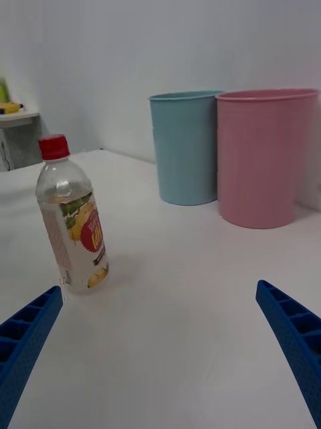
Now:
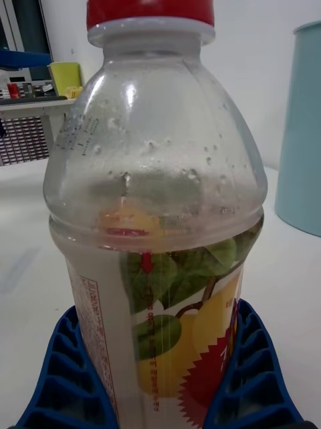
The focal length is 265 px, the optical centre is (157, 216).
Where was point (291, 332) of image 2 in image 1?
[151, 245]
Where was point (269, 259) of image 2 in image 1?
[149, 219]
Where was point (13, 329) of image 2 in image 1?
[14, 267]
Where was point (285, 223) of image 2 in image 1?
[163, 201]
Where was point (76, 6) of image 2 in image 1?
out of view
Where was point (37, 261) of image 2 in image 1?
[16, 239]
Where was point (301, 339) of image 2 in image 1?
[154, 246]
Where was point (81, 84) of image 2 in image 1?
[8, 99]
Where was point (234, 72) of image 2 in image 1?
[134, 103]
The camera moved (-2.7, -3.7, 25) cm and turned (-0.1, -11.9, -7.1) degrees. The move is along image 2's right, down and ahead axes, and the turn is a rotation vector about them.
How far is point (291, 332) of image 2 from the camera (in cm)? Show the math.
In image 1: (151, 245)
Lens distortion: small
Corrected for the turn = (151, 245) rotated by (0.1, 11.9, 7.1) degrees = (203, 247)
Disparity in x = 203 - 291 = -88 px
Pixels from centre = 203 - 157 = 46 px
Depth = (focal length × move right - pixels from centre × move ahead) / disparity = (265 × (-2.7) - 46 × 25) / (-88) = (-715.5 - 1150) / (-88) = -1865.5 / (-88) = 21.2 cm
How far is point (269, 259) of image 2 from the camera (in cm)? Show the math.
In image 1: (149, 219)
Lens distortion: small
Corrected for the turn = (149, 219) rotated by (0.1, 11.9, 7.1) degrees = (204, 221)
Disparity in x = 204 - 269 = -65 px
Pixels from centre = 204 - 157 = 47 px
Depth = (focal length × move right - pixels from centre × move ahead) / disparity = (265 × (-2.7) - 47 × 25) / (-65) = (-715.5 - 1175) / (-65) = -1890.5 / (-65) = 29.1 cm
